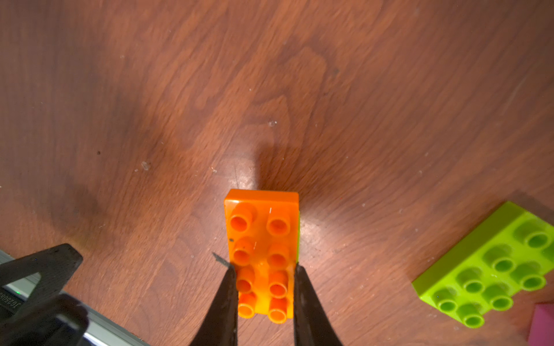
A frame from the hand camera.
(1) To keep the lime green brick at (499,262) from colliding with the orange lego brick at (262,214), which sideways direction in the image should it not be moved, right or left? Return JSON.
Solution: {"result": "left"}
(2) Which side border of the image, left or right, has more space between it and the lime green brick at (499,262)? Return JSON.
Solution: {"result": "left"}
